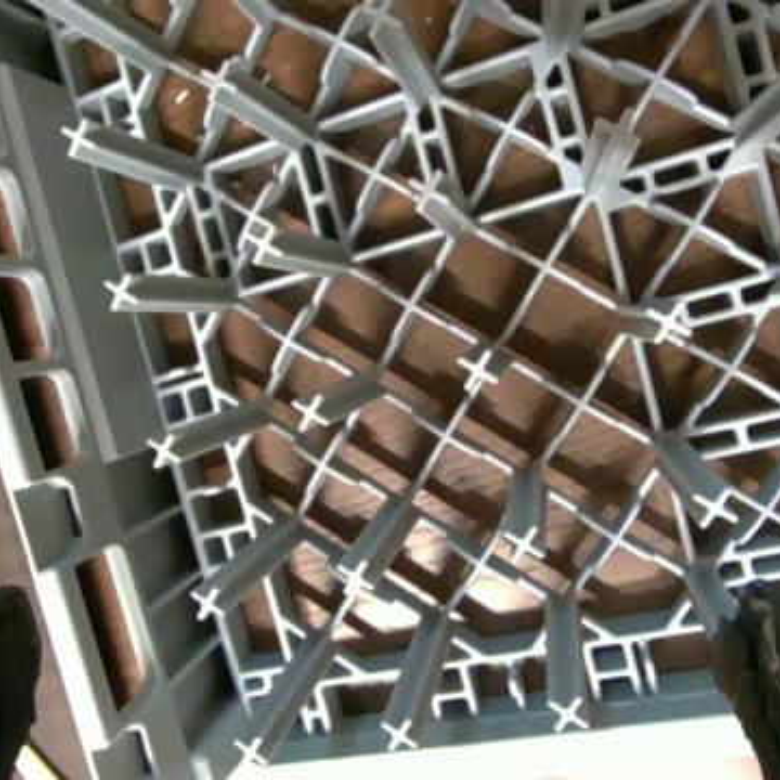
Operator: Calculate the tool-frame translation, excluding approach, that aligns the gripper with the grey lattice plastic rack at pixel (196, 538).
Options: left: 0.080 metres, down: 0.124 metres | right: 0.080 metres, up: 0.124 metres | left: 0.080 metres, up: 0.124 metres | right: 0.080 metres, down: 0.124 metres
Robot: left: 0.080 metres, down: 0.124 metres
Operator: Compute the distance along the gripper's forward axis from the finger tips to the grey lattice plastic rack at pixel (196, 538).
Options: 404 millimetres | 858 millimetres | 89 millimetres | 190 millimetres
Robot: 190 millimetres
